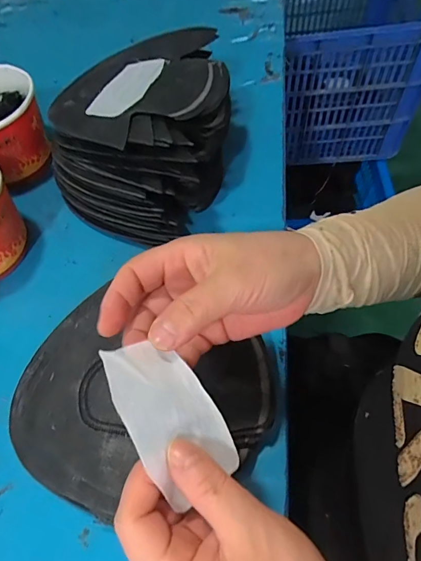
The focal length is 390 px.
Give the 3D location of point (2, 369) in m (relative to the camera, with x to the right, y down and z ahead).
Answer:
(-0.191, 0.082, 0.337)

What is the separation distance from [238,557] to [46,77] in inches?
25.07

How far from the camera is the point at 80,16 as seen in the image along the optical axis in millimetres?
648

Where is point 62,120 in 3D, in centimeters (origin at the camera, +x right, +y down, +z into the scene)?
(-14.3, -15.3, 37.6)

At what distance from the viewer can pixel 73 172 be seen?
377 millimetres

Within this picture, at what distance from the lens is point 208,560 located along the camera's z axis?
167 millimetres

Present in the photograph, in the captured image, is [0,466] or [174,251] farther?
[0,466]

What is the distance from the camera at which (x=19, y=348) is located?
0.35m

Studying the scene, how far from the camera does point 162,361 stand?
215mm

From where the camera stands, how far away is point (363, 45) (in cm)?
76.5

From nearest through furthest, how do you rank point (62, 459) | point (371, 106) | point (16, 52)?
point (62, 459) < point (16, 52) < point (371, 106)

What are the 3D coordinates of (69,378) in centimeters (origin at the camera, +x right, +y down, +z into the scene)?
(-11.3, 7.9, 29.6)

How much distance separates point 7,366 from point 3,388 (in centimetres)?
2.1

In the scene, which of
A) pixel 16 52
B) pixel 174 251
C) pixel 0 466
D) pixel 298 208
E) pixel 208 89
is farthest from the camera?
pixel 298 208

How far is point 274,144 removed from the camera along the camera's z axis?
474 mm

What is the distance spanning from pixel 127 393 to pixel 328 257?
0.14 meters

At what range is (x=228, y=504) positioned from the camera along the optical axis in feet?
0.56

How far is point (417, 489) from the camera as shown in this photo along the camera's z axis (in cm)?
20.7

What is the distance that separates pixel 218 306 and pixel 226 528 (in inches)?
4.19

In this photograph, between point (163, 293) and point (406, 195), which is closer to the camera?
point (163, 293)

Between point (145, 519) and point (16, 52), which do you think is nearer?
point (145, 519)

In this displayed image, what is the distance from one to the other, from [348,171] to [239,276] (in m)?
0.92

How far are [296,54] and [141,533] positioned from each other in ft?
2.79
